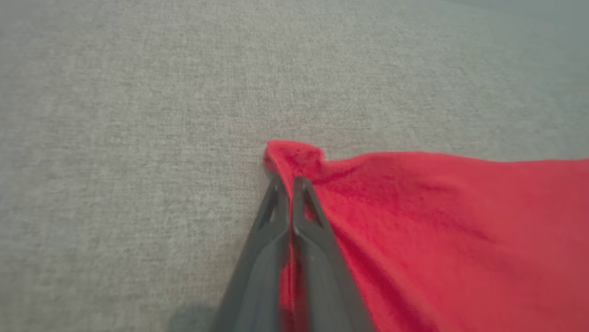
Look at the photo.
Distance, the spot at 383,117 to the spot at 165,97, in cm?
9.5
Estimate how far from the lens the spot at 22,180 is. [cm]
8.5
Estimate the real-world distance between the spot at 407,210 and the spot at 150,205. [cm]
8.9
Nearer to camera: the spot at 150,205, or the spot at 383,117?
spot at 150,205
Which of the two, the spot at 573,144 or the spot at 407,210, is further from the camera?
spot at 573,144
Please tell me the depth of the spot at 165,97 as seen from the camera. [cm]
11.2
